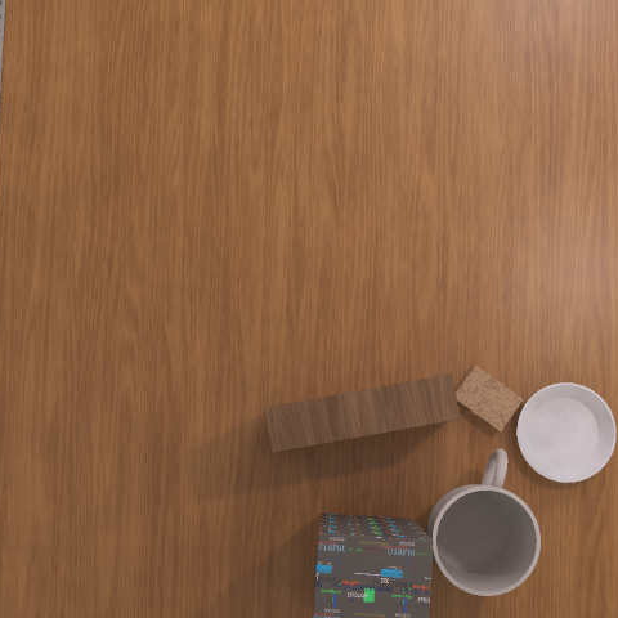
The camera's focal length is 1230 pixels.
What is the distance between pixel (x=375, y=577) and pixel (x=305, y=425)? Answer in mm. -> 189
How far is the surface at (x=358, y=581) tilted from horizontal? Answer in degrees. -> 0
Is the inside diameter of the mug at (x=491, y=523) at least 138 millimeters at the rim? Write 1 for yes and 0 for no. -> 0
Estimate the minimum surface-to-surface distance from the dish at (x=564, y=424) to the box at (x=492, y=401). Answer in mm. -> 4
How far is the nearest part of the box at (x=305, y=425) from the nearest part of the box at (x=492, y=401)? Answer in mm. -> 6
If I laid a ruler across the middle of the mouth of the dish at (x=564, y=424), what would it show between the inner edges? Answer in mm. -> 93
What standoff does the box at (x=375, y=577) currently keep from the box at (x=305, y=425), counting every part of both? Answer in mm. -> 66
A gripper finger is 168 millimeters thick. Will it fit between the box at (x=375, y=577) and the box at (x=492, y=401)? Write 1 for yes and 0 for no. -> 0
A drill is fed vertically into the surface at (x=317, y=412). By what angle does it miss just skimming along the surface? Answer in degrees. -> 90
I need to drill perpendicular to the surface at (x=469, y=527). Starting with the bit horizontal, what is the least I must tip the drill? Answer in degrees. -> 90
